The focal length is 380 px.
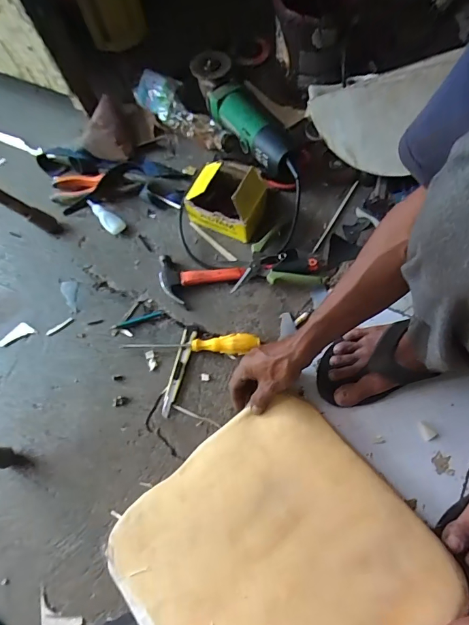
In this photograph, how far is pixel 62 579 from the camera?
50.1cm

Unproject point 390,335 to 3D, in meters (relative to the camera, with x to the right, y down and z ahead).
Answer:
(0.231, 0.038, 0.548)

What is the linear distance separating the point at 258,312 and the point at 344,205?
0.258m

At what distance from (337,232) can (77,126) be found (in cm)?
52.3

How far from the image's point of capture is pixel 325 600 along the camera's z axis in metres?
0.411

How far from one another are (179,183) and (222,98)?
16.1 centimetres

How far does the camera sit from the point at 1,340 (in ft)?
2.165

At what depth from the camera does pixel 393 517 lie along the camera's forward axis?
0.448 meters

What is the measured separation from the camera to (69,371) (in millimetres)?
630

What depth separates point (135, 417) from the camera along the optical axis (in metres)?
0.589

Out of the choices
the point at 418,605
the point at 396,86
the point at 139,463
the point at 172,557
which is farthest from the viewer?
the point at 396,86

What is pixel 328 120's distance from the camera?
0.677m

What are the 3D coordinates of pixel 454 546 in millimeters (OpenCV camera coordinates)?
(286, 303, 428)

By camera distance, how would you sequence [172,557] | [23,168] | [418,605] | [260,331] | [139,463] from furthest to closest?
[23,168], [260,331], [139,463], [172,557], [418,605]

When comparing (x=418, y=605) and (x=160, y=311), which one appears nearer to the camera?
(x=418, y=605)

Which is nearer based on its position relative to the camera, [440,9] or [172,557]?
[172,557]

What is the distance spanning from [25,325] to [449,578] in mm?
716

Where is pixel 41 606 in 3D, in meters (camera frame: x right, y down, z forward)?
(-0.262, 0.402, 0.488)

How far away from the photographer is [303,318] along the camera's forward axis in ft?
2.073

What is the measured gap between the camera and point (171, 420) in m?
0.583

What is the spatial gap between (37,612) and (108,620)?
0.321 feet

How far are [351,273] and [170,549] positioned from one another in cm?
43.0

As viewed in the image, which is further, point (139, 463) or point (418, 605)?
point (139, 463)
